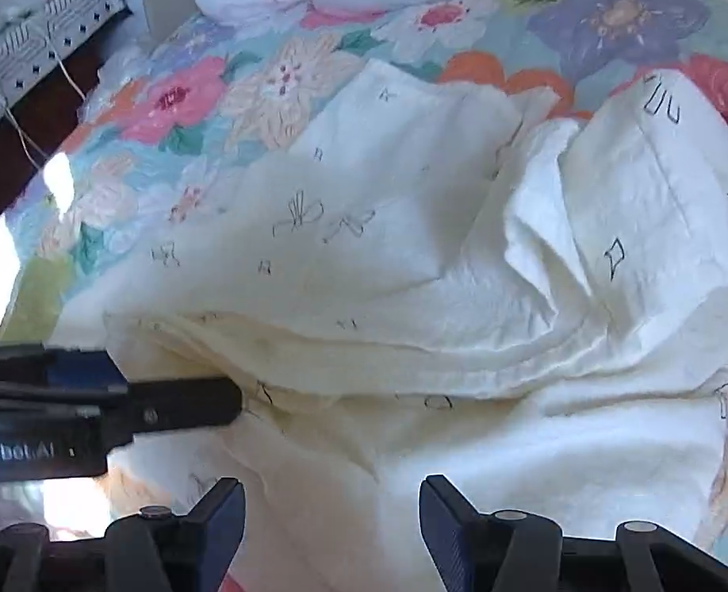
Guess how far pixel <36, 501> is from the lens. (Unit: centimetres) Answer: Around 31.0 centimetres
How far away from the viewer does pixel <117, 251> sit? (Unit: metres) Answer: Around 0.492 metres
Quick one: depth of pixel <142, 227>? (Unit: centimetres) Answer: Around 50.6 centimetres
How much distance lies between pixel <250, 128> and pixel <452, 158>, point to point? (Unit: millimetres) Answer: Around 245 millimetres
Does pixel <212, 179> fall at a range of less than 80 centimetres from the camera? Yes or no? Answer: Yes
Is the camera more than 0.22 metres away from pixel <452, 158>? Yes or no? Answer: Yes
